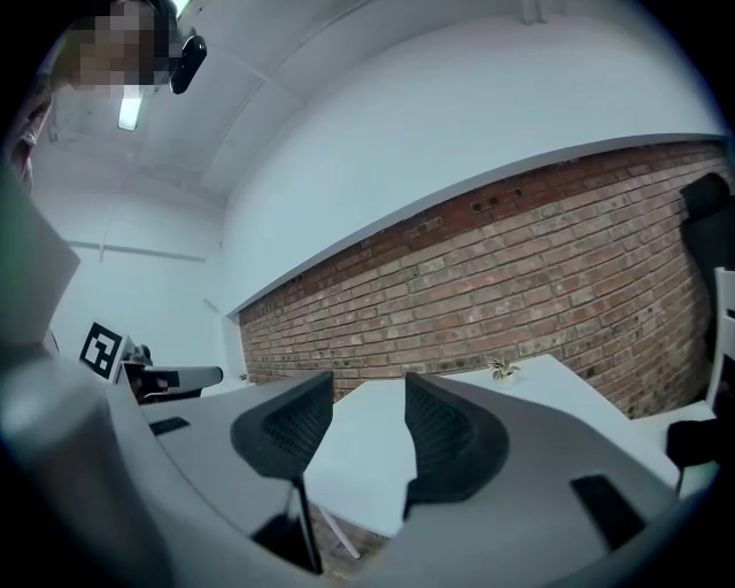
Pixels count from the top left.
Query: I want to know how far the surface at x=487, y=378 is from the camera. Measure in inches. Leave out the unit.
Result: 18.7
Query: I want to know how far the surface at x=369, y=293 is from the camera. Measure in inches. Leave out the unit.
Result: 32.9
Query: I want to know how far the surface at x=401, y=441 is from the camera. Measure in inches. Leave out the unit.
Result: 12.5
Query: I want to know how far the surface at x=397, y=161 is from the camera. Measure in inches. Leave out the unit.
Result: 24.8
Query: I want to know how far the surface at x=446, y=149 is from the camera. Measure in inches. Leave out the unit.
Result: 20.8
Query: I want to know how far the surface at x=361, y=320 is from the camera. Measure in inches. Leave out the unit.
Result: 33.4
